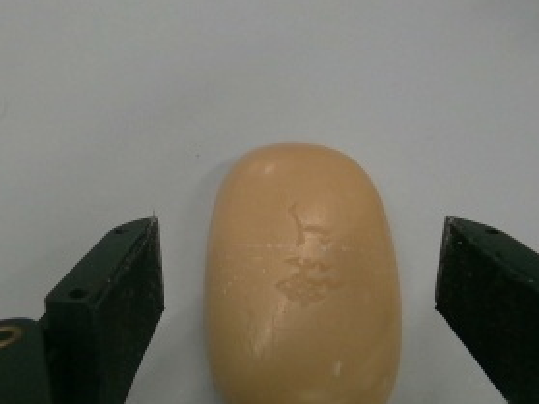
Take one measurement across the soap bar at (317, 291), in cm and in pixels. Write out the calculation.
Actual size ≈ 5.5 cm
Edge pixels: (205, 291), (398, 291)
Size in the image = 398 - 205 = 193 px
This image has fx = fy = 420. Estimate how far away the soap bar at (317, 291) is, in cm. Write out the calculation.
Distance from the camera = focal length * actual size / size in the image = 420 * 5.5 / 193 = 12.0 cm
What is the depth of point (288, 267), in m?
0.12
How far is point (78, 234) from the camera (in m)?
0.14
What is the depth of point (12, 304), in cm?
13.4
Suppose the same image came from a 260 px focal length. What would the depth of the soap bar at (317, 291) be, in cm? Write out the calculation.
Distance from the camera = focal length * actual size / size in the image = 260 * 5.5 / 193 = 7.4 cm
